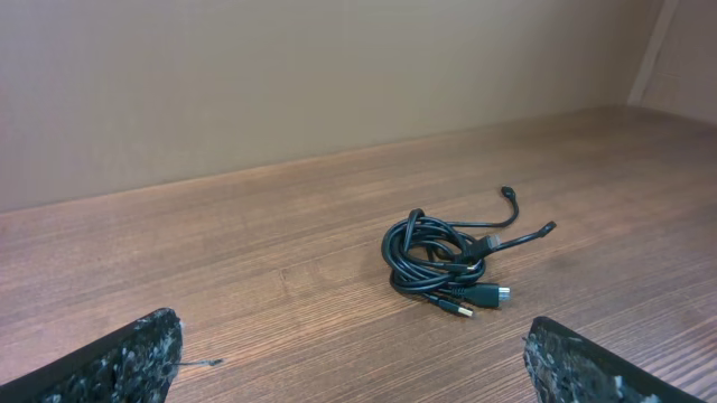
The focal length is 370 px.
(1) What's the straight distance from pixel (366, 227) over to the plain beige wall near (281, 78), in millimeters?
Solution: 289 millimeters.
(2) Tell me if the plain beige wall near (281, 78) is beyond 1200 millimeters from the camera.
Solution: No.
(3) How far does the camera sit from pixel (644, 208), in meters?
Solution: 0.484 meters.
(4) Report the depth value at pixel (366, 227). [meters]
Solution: 0.455 meters.
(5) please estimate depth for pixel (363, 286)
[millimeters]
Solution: 365 millimeters.
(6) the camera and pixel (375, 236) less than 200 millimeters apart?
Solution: No.
